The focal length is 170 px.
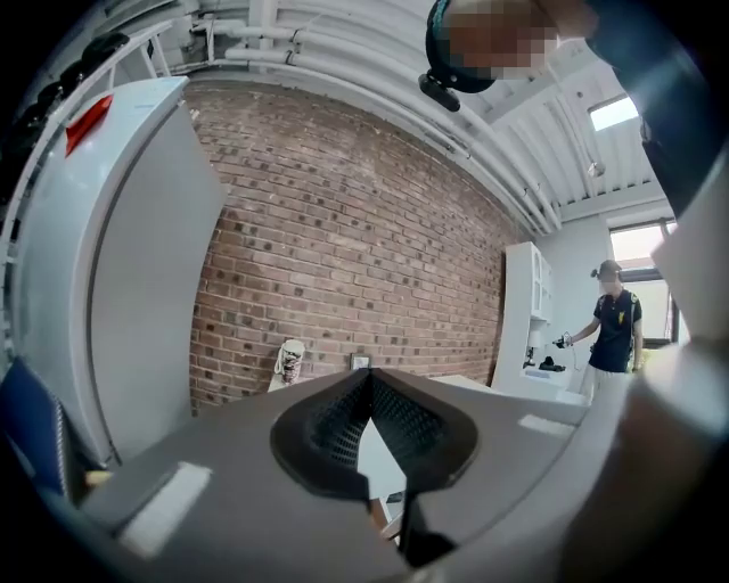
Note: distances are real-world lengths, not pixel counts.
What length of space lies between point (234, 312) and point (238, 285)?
119 mm

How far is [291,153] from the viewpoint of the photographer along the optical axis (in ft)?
2.40

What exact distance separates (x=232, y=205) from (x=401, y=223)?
877 millimetres

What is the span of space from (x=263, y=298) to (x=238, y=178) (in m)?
0.60

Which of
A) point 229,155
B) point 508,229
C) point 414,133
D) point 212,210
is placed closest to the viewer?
point 212,210

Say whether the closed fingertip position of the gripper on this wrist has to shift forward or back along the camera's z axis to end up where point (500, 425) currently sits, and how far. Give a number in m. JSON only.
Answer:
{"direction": "back", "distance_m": 0.068}

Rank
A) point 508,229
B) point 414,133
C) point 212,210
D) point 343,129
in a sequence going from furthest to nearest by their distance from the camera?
point 508,229, point 414,133, point 343,129, point 212,210

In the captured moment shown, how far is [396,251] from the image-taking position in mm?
938

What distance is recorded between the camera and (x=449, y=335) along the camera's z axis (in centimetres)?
107.3

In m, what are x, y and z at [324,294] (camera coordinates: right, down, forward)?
(-0.196, 0.033, 0.780)

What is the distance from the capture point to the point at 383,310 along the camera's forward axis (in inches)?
35.05

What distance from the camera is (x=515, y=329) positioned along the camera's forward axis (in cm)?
114.9

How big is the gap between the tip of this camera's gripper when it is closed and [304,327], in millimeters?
703

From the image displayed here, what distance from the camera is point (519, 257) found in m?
1.21

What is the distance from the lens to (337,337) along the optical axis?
79.4 cm

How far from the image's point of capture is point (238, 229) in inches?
25.24

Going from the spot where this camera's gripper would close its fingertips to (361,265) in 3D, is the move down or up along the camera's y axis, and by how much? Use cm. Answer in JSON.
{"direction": "up", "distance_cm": 16.0}

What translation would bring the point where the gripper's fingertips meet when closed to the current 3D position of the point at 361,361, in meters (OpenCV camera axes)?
(-0.032, 0.314, 0.700)

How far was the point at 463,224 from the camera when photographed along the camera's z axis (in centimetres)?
118.2

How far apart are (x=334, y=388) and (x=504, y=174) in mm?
1957

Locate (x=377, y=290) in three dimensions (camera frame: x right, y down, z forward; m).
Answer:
(0.057, 0.019, 0.883)

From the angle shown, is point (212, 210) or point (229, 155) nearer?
point (212, 210)

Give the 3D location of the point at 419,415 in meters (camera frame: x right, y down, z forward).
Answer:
(0.023, 0.056, 0.064)

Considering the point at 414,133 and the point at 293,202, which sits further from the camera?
the point at 414,133

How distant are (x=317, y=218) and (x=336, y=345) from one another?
0.62m

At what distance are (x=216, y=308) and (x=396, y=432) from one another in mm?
835

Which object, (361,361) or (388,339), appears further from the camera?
(388,339)
